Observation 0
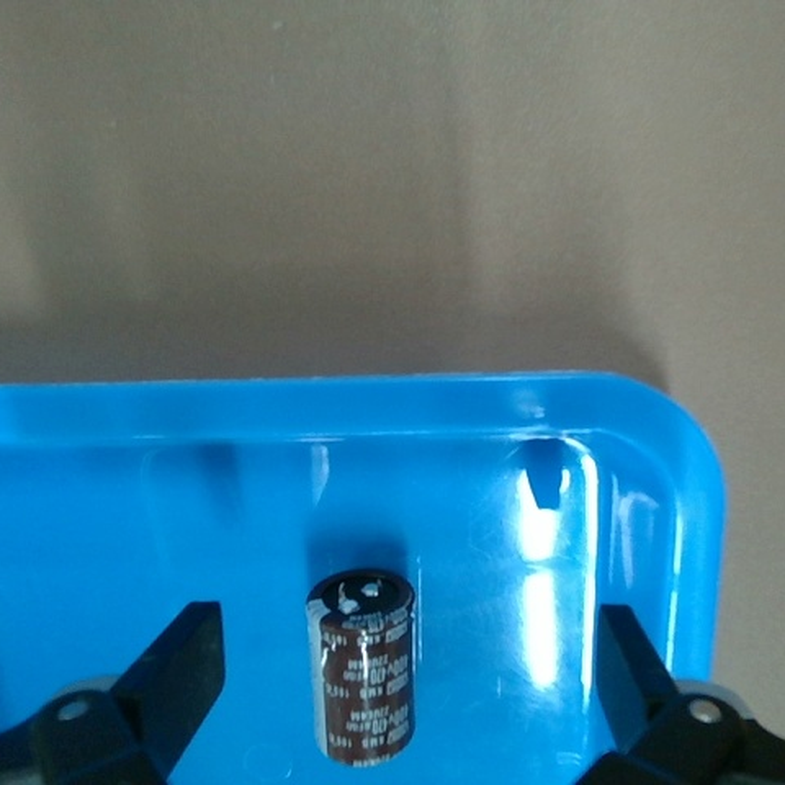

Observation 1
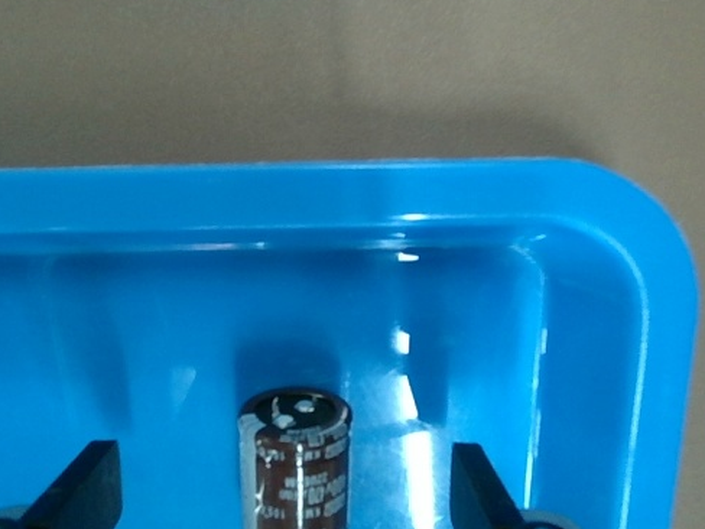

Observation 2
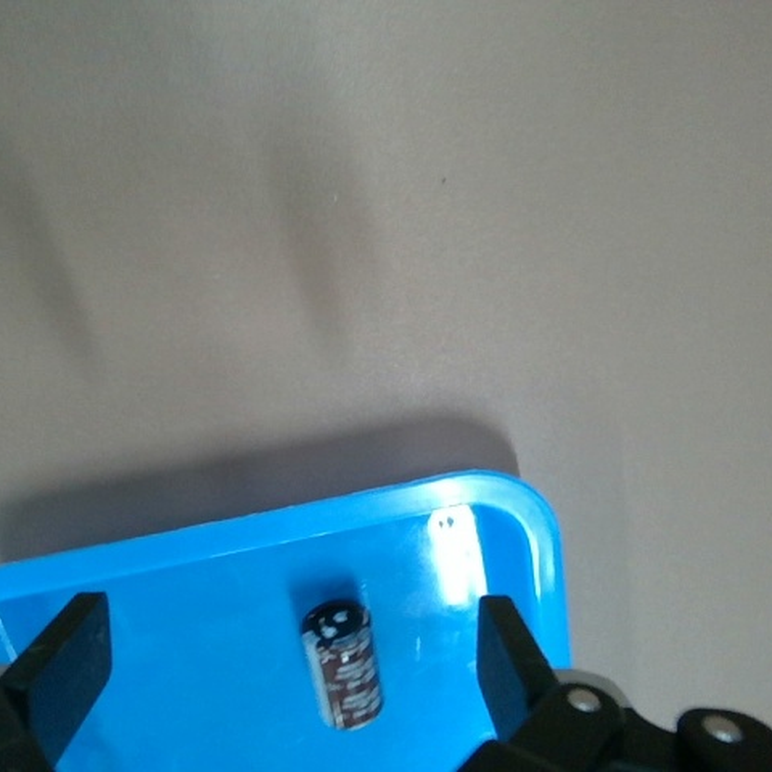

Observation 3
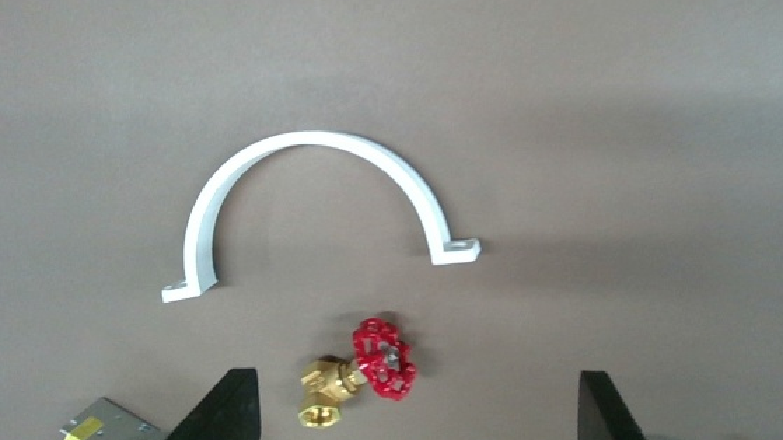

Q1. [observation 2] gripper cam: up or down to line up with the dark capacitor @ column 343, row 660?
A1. The gripper should go down.

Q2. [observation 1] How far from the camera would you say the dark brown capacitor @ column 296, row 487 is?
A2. 13.7cm or so.

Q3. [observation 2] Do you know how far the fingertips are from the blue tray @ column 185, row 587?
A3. Distance is 12.2cm.

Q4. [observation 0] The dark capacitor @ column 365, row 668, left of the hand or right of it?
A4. left

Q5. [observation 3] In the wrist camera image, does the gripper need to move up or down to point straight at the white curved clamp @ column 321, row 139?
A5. Needs to go up.

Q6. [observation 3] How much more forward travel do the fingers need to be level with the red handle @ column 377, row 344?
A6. Estimated 15.9cm.

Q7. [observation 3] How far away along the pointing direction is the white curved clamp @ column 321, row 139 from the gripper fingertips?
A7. The white curved clamp @ column 321, row 139: 16.6cm.

